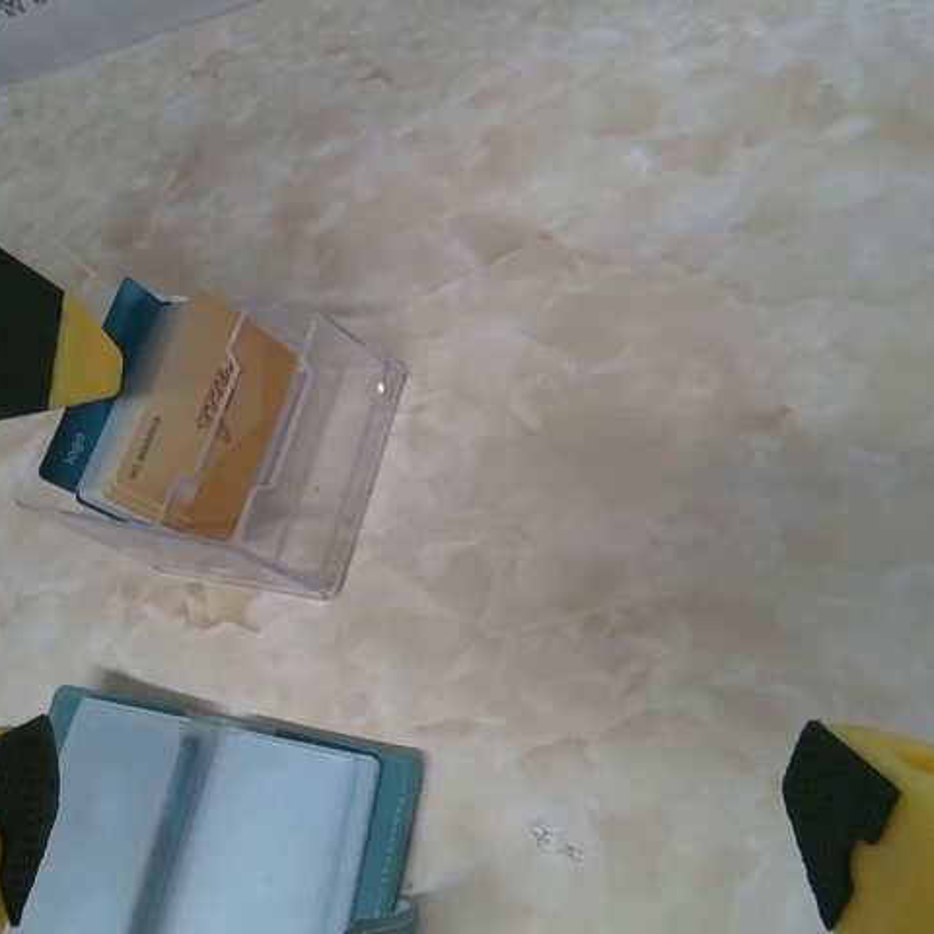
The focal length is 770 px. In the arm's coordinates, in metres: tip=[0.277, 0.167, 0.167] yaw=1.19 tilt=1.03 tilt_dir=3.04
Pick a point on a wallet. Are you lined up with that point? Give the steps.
Wallet: at (218, 818)
Going straight down, the gripper lands at: (642, 846)
Offset right in the picture ≈ -0.142 m
Offset up in the picture ≈ 0.012 m
Picture right, in the arm's axes = (cos(yaw), sin(yaw)) = (cos(1.19), sin(1.19)) = (0.372, 0.928)
Picture up, in the arm's axes = (-sin(yaw), cos(yaw)) = (-0.928, 0.372)
Move = offset right × picture right + offset up × picture up = -0.142 × (0.372, 0.928) + 0.012 × (-0.928, 0.372) = (-0.064, -0.127) m
Target = tip + move = (0.277, 0.167) + (-0.064, -0.127) = (0.213, 0.040) m
Distance to move = √((-0.064)² + (-0.127)²) = 0.142 m
Lined up (within 0.02 m)? 0.142 ≥ 0.02, so no
